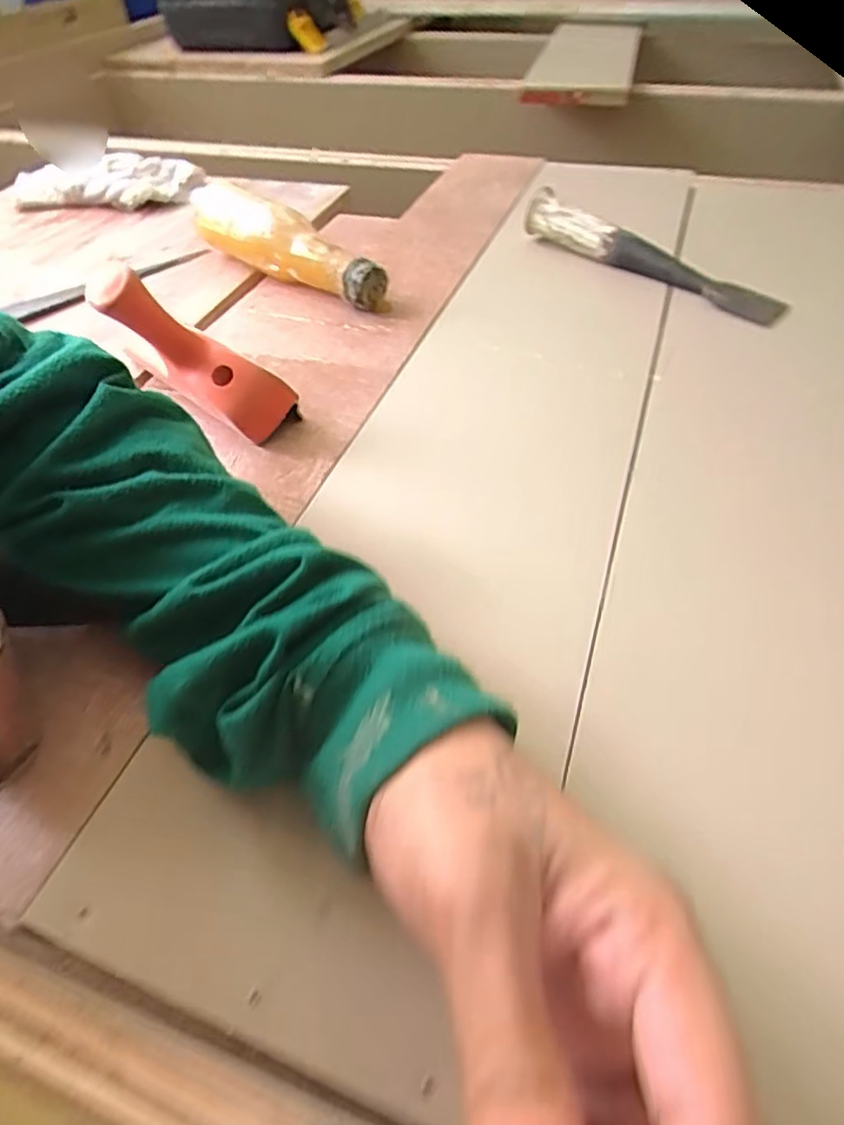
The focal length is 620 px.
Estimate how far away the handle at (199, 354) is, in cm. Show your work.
Opposite edges: (87, 283), (282, 425)
Real size ≈ 12.8 cm
Size in the image = √((282 − 87)² + (425 − 283)²) = 241 px
Depth = focal length × real size ÷ size in the image = 620 × 12.8 ÷ 241 = 32.9 cm
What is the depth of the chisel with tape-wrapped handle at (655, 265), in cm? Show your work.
Opposite edges: (527, 205), (772, 327)
Real size ≈ 19.9 cm
Size in the image = √((772 − 527)² + (327 − 205)²) = 274 px
Depth = focal length × real size ÷ size in the image = 620 × 19.9 ÷ 274 = 45.0 cm
